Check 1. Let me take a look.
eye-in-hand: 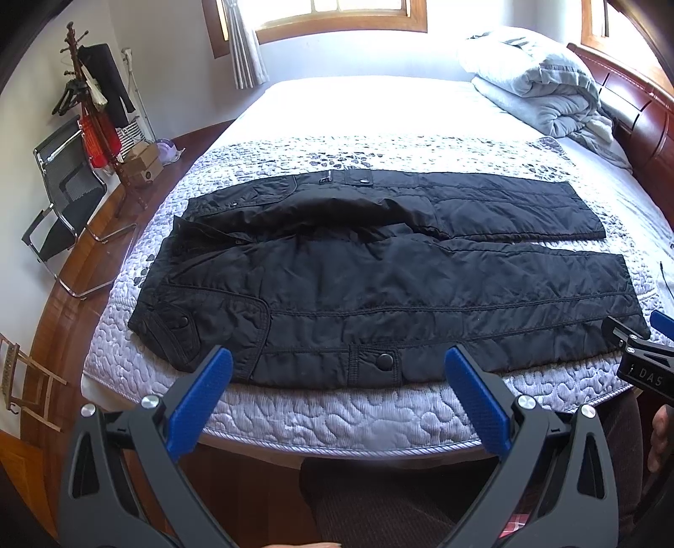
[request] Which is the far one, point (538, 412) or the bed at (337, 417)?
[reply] bed at (337, 417)
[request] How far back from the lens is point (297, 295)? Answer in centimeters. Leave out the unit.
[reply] 32.6
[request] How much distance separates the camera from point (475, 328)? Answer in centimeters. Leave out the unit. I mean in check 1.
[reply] 28.2
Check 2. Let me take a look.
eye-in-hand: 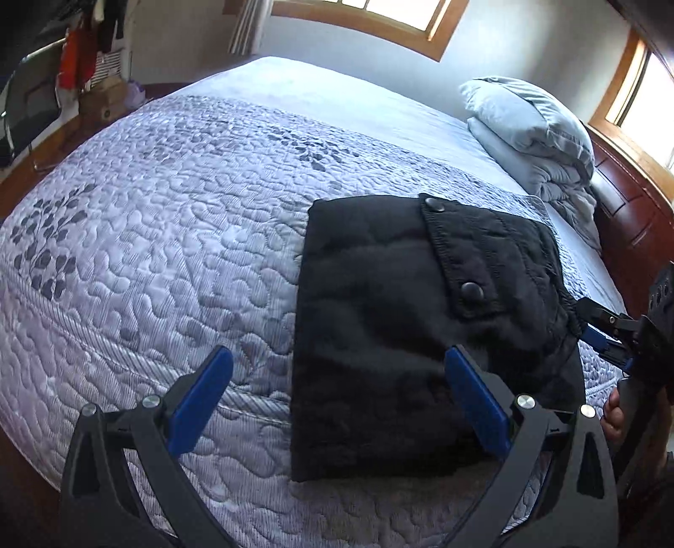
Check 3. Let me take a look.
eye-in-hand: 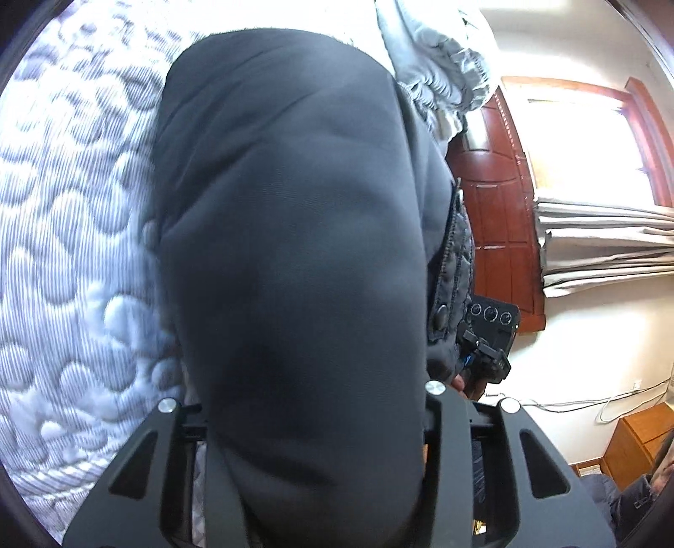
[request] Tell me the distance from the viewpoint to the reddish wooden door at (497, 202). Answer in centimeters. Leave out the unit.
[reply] 112.9
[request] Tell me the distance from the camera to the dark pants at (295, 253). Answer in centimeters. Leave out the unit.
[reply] 6.1
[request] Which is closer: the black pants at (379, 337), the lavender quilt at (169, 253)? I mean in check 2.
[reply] black pants
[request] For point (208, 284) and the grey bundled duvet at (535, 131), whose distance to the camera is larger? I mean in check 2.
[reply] grey bundled duvet at (535, 131)
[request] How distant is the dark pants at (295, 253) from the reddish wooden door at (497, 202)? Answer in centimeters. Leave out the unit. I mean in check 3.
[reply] 141.2
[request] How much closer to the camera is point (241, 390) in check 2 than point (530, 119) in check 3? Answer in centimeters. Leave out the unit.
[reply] 89.7
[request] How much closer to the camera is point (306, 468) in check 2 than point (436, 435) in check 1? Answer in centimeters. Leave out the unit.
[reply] 10.9
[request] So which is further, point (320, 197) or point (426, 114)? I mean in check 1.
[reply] point (426, 114)
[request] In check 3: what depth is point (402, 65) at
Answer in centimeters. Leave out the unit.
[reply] 63.8
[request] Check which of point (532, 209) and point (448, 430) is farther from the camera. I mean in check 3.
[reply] point (532, 209)
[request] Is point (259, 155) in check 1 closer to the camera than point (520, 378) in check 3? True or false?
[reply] True.
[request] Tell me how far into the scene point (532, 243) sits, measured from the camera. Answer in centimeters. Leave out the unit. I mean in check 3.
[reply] 105.5
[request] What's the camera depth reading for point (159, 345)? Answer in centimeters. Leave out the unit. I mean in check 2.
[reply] 15.5
